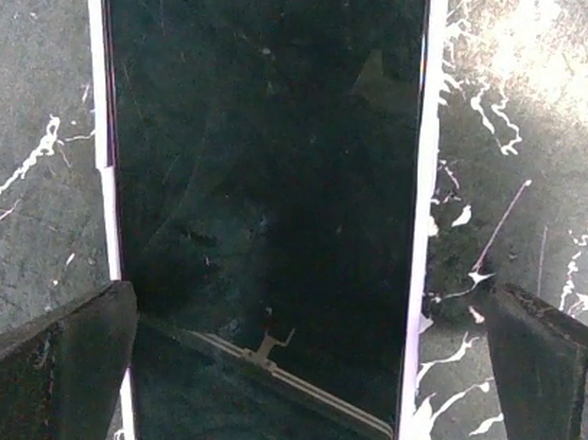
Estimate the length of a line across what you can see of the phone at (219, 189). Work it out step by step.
Physical size ≈ 7.5 cm
Opposite edges: (103, 189), (432, 189)
Size in the image = 432 - 103 = 329 px
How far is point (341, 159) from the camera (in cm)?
13.8
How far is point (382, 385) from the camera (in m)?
0.154
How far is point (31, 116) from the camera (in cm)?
15.2
